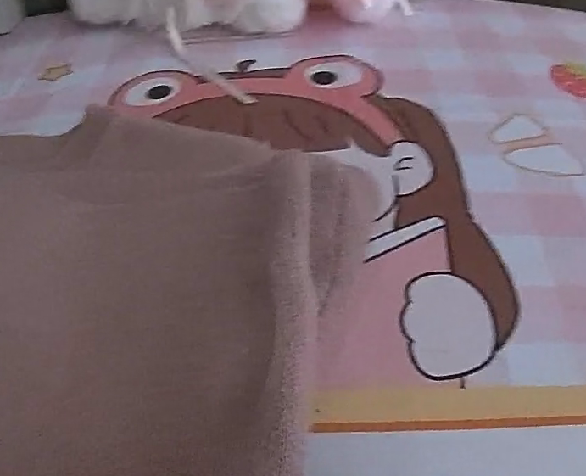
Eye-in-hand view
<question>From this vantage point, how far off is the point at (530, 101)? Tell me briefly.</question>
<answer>Roughly 30.8 cm.</answer>
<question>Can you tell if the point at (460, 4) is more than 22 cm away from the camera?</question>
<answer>yes</answer>
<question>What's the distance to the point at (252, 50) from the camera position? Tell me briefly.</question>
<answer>35.2 cm, roughly.</answer>
